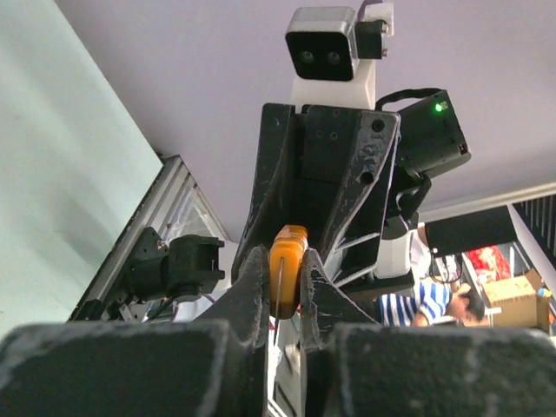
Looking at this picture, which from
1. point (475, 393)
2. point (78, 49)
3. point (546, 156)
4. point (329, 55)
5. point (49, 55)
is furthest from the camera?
point (546, 156)

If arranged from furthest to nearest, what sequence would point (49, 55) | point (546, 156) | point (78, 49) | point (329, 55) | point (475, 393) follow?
point (546, 156), point (78, 49), point (49, 55), point (329, 55), point (475, 393)

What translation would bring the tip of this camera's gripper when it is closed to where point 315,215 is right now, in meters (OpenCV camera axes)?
(0.023, -0.014, 0.108)

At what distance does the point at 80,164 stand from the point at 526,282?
4.52m

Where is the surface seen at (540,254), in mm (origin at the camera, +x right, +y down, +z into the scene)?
(2865, 497, 3923)

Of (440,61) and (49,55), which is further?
(440,61)

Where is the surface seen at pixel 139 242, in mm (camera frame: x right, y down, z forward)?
(-222, 55, 608)

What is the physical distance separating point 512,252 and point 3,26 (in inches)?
192.71

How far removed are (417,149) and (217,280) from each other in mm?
334

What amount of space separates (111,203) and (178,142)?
235 mm

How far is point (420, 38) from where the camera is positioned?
604mm

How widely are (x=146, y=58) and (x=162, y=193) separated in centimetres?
24.3

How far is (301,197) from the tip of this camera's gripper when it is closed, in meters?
0.11

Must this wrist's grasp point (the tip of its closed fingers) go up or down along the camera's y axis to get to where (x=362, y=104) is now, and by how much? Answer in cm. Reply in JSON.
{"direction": "up", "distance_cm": 8.6}

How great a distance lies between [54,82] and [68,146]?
9.4cm

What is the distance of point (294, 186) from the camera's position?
0.26 metres

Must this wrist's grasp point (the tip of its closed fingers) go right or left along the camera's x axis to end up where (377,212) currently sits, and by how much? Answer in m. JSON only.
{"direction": "right", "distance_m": 0.061}

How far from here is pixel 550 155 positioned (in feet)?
2.33

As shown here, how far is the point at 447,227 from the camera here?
3.224 feet

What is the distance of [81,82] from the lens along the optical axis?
597mm

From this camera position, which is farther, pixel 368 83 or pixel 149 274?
pixel 149 274

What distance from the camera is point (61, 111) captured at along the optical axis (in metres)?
0.54

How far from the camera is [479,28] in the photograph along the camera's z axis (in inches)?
22.91

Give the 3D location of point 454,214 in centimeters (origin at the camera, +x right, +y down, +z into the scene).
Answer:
(39.1, 1.2, 80.9)

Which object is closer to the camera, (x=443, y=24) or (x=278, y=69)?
(x=443, y=24)

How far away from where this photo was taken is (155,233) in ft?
2.15

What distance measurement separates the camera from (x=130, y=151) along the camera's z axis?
0.67 meters
